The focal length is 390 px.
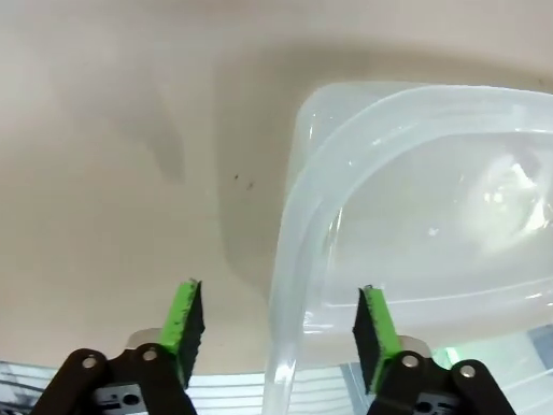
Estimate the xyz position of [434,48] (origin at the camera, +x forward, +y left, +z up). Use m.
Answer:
(0.163, -0.075, 0.074)

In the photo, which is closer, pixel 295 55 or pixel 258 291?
pixel 295 55

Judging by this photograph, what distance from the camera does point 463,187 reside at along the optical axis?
205 mm

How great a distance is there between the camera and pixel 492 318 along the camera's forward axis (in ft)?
0.896

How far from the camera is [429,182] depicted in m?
0.200

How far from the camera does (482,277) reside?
249 millimetres

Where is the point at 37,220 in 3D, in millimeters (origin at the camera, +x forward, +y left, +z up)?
(180, 127, -7)

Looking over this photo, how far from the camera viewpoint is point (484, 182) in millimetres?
205

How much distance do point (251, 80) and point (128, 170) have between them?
0.071 meters

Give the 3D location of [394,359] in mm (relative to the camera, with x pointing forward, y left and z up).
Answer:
(103, -34, -44)

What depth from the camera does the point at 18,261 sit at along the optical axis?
19.1cm

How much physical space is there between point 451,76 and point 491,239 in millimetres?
117

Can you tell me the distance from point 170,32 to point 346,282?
0.167 metres

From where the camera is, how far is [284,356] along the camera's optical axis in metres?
0.224

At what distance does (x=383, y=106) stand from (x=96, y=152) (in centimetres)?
13.6

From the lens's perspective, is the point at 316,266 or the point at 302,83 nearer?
the point at 302,83

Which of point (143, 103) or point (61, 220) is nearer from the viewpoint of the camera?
point (143, 103)

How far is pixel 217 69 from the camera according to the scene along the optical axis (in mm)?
156

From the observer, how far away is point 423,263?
232mm

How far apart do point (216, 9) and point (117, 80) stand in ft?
0.170

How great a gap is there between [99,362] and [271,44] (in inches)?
5.31
